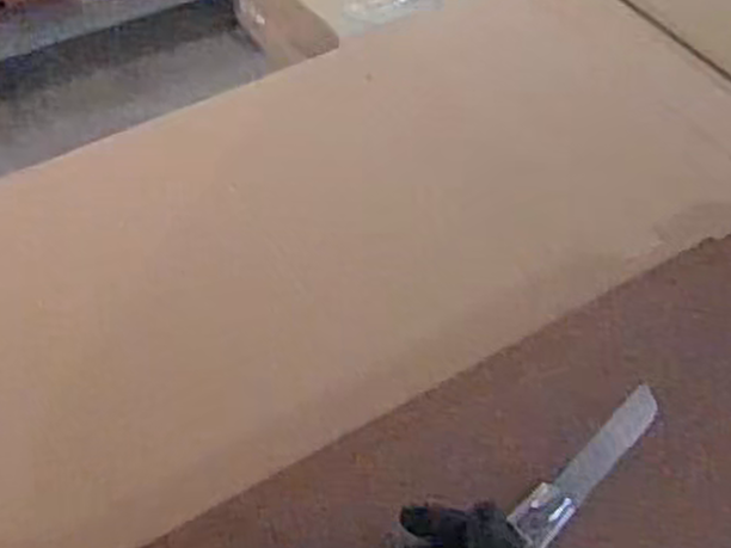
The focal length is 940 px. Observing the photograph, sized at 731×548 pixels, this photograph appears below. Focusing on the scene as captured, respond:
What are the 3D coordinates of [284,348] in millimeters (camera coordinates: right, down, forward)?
(-66, 59, 755)

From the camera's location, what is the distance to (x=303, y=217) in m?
0.87

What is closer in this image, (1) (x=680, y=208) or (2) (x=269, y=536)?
(2) (x=269, y=536)

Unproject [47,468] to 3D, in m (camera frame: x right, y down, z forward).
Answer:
(-0.218, 0.133, 0.629)

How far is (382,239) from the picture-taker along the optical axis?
0.86 meters

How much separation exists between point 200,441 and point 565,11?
571mm

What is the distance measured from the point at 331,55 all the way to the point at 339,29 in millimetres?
31

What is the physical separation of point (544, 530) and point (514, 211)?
0.41m

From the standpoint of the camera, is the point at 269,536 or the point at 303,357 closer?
the point at 269,536

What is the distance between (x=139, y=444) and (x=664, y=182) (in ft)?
1.58

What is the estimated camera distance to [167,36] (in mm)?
1953

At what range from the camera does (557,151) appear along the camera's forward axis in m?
0.88

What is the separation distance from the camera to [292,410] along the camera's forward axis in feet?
2.32

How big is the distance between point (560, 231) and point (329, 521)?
38.1 centimetres

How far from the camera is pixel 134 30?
77.05 inches

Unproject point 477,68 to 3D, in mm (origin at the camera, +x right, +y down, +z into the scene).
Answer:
(106, -200, 936)

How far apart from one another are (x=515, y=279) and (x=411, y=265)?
0.297ft

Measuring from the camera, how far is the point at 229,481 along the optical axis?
0.65 metres

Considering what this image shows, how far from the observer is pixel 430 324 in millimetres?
783

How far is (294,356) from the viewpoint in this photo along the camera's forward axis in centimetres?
75.2
